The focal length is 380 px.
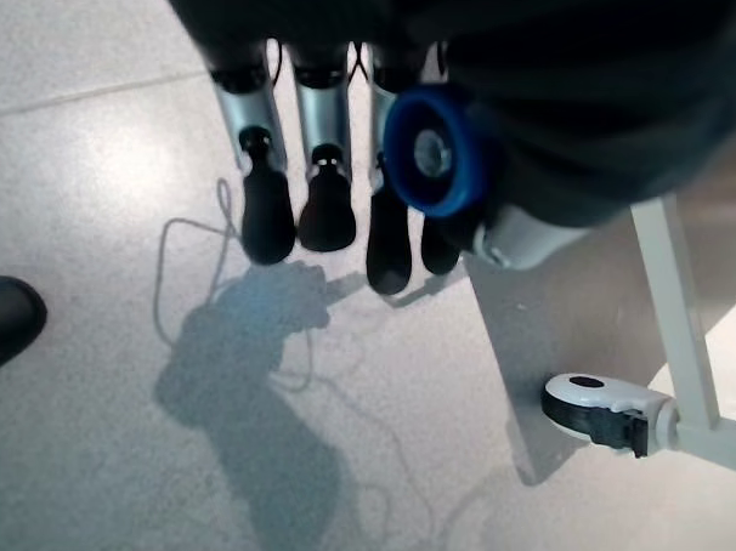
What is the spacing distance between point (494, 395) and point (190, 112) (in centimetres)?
49.3

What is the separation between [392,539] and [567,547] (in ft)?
1.031

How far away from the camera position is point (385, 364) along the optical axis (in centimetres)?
45.6

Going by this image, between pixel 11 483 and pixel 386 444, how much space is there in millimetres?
350

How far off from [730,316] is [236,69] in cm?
113.1

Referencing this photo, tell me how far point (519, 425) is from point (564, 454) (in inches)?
4.15

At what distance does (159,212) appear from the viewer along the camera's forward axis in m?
0.358

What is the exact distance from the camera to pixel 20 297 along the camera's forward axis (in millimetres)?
301

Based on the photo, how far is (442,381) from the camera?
488 millimetres

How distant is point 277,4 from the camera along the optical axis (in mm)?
65

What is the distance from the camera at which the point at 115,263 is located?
341 millimetres

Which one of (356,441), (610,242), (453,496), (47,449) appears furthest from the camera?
(610,242)

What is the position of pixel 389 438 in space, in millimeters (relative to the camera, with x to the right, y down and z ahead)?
(26, 200, 455)

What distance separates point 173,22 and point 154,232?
192 mm

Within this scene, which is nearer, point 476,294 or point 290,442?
point 290,442

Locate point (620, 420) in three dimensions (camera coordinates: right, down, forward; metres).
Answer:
(0.293, 0.169, 0.431)

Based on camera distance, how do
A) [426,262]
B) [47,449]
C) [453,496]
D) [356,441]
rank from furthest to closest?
1. [453,496]
2. [356,441]
3. [47,449]
4. [426,262]

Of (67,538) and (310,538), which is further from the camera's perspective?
(310,538)

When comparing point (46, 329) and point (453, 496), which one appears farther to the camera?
point (453, 496)

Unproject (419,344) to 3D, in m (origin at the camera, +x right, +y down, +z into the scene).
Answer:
(0.066, 0.087, 0.477)

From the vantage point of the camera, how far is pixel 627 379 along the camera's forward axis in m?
0.643

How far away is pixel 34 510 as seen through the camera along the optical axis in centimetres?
31.1

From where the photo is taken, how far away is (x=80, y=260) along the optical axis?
0.330 meters
